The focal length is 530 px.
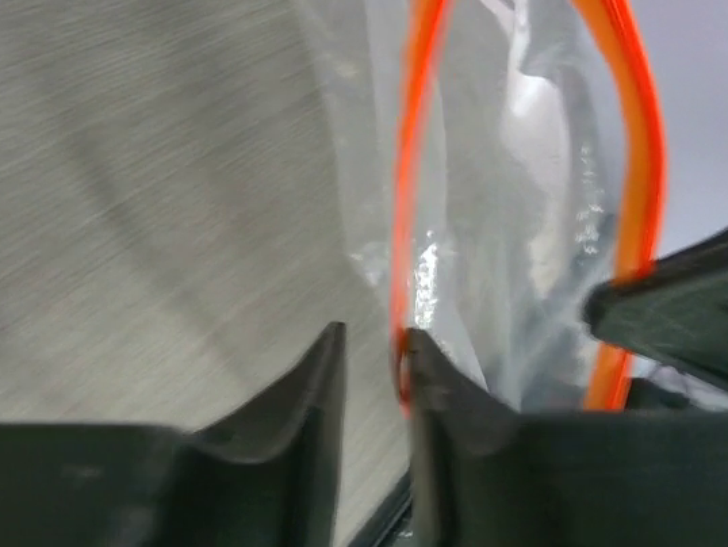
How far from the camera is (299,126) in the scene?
321mm

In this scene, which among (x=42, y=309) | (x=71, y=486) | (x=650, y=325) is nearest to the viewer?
(x=71, y=486)

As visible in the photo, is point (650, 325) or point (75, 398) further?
point (75, 398)

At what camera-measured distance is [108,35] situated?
0.811ft

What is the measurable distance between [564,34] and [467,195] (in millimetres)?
225

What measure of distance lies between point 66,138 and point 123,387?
12.0 centimetres

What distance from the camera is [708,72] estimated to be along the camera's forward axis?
528 mm

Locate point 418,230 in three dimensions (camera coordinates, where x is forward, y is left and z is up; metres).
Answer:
(0.401, -0.042, 0.032)

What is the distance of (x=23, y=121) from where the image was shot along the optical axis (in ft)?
0.750

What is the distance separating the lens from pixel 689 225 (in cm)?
63.4

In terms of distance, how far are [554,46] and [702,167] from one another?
0.241 meters

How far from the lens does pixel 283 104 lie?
1.026 feet

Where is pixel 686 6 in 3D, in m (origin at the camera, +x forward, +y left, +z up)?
(0.509, -0.322, 0.267)

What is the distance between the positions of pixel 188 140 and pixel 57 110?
6.0 cm

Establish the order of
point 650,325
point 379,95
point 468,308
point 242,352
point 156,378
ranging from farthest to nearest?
1. point 468,308
2. point 379,95
3. point 242,352
4. point 156,378
5. point 650,325

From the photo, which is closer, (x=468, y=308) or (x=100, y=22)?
(x=100, y=22)

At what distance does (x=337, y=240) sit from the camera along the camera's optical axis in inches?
13.75

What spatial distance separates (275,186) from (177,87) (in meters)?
0.074

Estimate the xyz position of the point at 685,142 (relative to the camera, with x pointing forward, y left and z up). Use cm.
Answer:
(58.2, -36.5, 14.9)

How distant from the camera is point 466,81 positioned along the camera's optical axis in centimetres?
41.7

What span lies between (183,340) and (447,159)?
0.780ft

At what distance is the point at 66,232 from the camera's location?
24.4cm

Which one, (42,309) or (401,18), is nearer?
(42,309)
